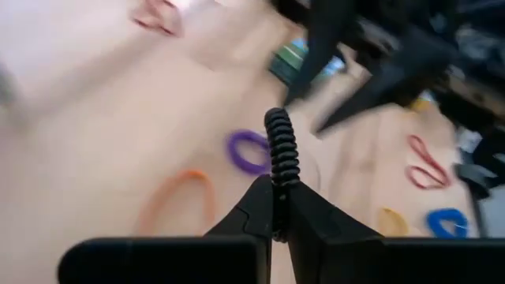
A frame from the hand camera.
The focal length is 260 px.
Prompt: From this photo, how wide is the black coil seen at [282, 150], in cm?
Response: 1.0 cm

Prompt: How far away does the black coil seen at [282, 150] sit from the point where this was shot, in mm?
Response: 100 mm

